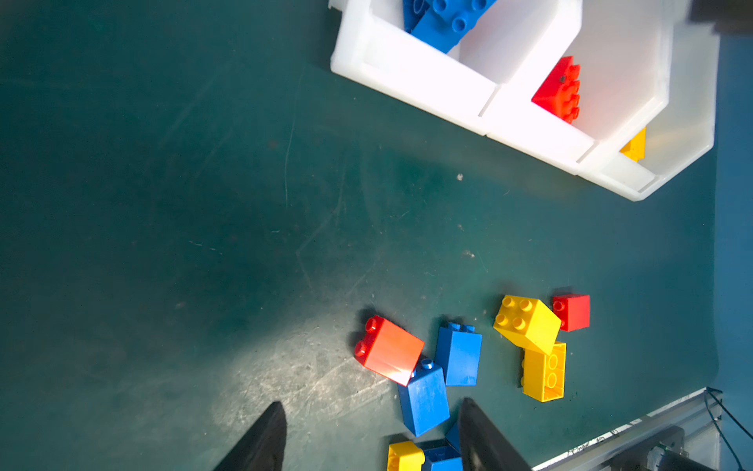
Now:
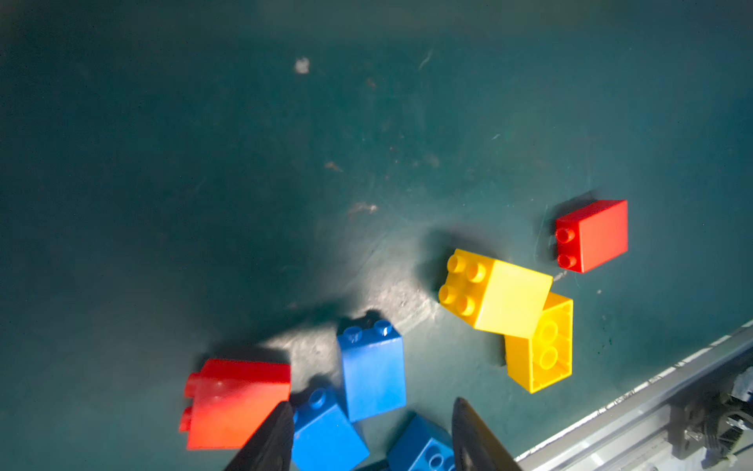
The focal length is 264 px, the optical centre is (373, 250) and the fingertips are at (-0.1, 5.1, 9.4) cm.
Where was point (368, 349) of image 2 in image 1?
[464, 335]
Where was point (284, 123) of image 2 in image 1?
[446, 198]
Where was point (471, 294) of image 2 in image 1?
[523, 317]
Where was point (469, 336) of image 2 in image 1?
[505, 356]
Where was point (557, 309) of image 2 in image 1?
[558, 347]
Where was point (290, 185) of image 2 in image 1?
[440, 229]
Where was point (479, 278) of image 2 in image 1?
[528, 308]
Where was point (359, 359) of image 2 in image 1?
[458, 341]
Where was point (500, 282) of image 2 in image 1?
[539, 313]
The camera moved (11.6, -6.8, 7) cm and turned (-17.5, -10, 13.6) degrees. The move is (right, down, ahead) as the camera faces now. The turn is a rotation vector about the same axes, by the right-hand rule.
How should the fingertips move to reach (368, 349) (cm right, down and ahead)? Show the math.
Same point in image 1: (464, 335)
Lens distortion: small
Corrected for the turn = (464, 335) rotated by (17.5, 10, -13.6) degrees = (524, 225)
Parallax in x = 524 - 368 = 156 px
Pixels from centre = 524 - 373 = 151 px
Depth = (focal length · move right - pixels from centre · move ahead) / parallax = (264 · 11.6 - 151 · 7) / 156 = (3062.4 - 1057) / 156 = 2005.4 / 156 = 12.9 cm
Right of the camera ≈ -0.2 cm
Down from the camera ≈ 4.4 cm
From the fingertips = (right, down, depth) - fingertips = (-0.2, 4.4, 12.9) - (-0.1, 5.1, 9.4) = (-0.1, -0.7, 3.5) cm
Between the fingers? no
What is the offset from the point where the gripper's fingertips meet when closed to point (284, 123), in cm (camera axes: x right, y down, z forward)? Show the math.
Same point in image 1: (446, 198)
Lens distortion: small
Corrected for the turn = (446, 198) rotated by (17.5, 10, -13.6) degrees = (484, 73)
Parallax in x = 484 - 284 = 200 px
Pixels from centre = 484 - 373 = 111 px
Depth = (focal length · move right - pixels from centre · move ahead) / parallax = (264 · 11.6 - 111 · 7) / 200 = (3062.4 - 777) / 200 = 2285.4 / 200 = 11.4 cm
Right of the camera ≈ -3.8 cm
Down from the camera ≈ -5.2 cm
From the fingertips = (right, down, depth) - fingertips = (-3.8, -5.2, 11.4) - (-0.1, 5.1, 9.4) = (-3.7, -10.3, 2.0) cm
Between the fingers? no
